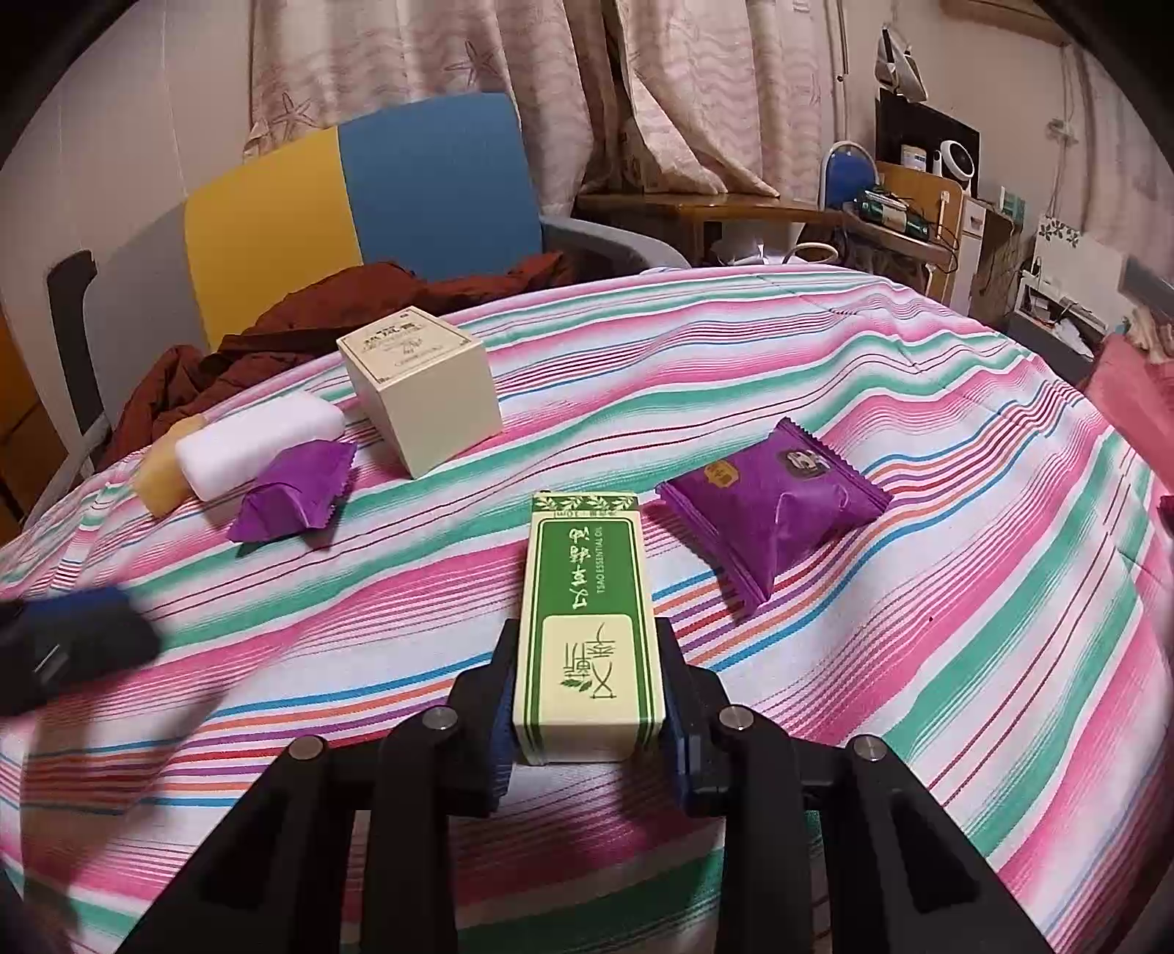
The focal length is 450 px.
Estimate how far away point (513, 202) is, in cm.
76.7
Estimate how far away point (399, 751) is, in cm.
6.7
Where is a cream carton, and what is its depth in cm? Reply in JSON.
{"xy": [422, 379], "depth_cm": 17.3}
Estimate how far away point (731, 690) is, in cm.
11.2
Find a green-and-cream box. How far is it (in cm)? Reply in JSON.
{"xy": [588, 693], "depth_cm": 8.7}
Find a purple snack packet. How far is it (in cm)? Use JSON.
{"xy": [772, 501], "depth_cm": 12.9}
